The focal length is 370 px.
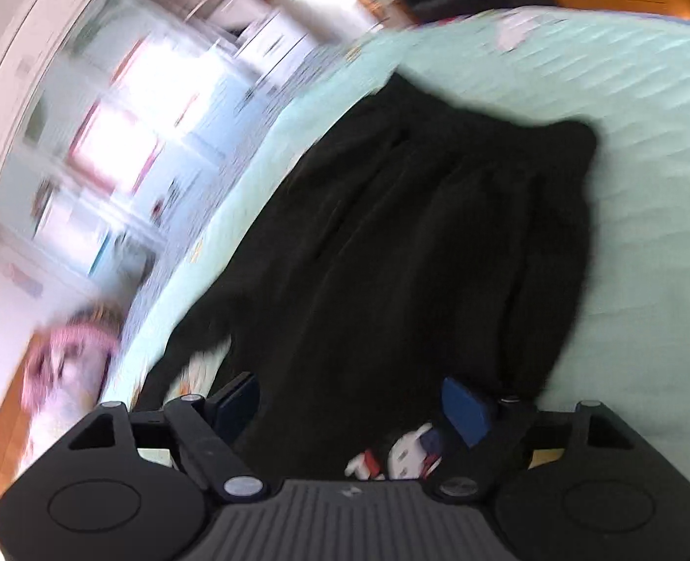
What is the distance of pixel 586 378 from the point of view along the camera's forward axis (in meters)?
0.114

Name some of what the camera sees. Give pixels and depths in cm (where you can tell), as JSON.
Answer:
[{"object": "white wardrobe", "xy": [107, 134], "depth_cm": 193.5}, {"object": "waistband", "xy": [525, 124]}, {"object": "white cartoon logo", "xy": [402, 456]}, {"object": "trousers", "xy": [427, 243]}]

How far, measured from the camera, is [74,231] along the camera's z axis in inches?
85.47

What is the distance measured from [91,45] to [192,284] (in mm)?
2238

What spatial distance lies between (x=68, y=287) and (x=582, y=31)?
3127mm

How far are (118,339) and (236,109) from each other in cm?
156.5

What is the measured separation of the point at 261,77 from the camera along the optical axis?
205.9 centimetres

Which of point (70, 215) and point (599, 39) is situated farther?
point (70, 215)

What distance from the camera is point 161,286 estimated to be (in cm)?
109.3

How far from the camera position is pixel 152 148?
208.8cm

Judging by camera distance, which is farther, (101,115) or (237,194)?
(101,115)

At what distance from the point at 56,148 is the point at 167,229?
3.552ft

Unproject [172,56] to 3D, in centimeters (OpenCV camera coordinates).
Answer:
(-109.8, -142.5, 182.9)

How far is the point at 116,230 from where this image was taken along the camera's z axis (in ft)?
7.505

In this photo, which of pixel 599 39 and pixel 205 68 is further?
pixel 205 68

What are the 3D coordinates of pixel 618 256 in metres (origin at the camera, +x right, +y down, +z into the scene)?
(0.115, -0.011, 0.123)

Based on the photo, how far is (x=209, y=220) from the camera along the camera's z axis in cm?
96.9

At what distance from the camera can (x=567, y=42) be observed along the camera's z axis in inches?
7.34
